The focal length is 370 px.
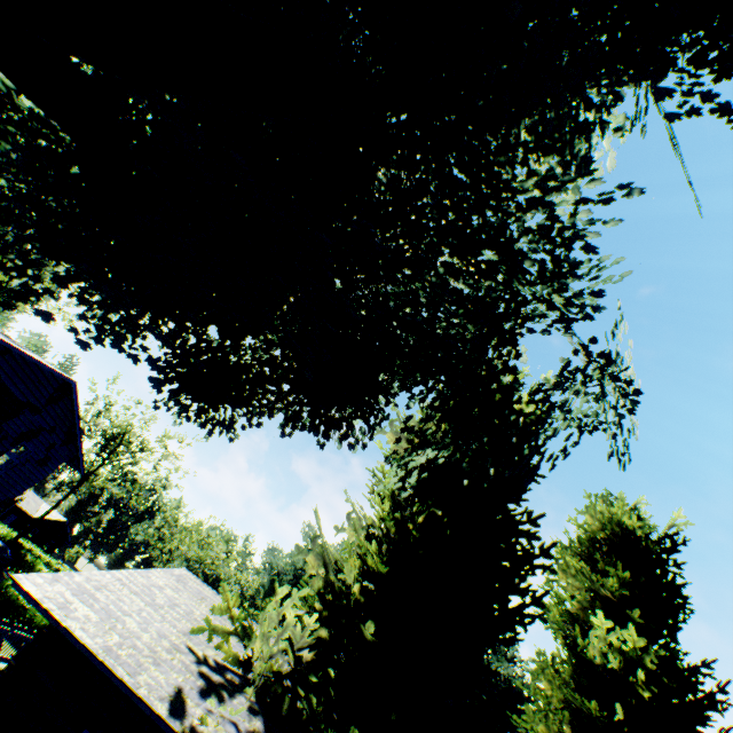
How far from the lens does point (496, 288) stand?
10227 mm

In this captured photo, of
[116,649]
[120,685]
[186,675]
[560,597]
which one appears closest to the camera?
[120,685]

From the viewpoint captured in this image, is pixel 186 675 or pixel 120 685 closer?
pixel 120 685

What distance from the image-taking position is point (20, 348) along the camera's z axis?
16219mm

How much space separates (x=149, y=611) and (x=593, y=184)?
1521 centimetres

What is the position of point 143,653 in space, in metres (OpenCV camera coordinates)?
(-4.36, 5.62, 7.18)

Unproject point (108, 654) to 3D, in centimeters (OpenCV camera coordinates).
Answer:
(-462, 515, 655)

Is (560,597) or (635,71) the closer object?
(635,71)

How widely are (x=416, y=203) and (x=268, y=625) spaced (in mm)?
12498

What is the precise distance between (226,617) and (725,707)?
22.5 meters

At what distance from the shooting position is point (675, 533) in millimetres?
22312

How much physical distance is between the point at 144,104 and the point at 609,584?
32.0 m

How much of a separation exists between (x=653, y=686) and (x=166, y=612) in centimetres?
2038

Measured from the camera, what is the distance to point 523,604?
10734 mm

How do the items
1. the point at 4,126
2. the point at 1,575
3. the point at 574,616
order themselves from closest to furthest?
the point at 4,126
the point at 574,616
the point at 1,575

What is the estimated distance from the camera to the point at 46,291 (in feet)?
20.4

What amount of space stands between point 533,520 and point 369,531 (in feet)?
17.2

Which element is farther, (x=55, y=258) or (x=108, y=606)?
(x=108, y=606)

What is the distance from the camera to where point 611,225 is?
402 inches

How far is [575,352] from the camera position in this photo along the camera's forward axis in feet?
36.3

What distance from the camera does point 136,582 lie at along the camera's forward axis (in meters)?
9.82

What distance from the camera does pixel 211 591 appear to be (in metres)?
12.5

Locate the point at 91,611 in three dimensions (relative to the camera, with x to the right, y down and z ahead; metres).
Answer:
(-5.60, 4.97, 7.45)
